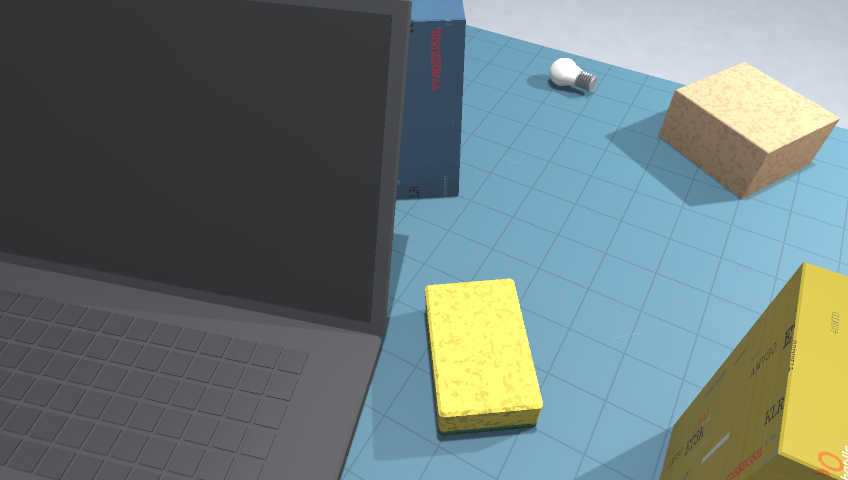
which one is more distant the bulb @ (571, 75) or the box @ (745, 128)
the bulb
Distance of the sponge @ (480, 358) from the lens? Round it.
about 0.36 metres
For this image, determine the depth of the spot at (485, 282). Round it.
about 0.40 metres
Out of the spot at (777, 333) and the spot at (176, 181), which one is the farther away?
the spot at (176, 181)
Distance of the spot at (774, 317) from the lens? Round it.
about 0.24 metres
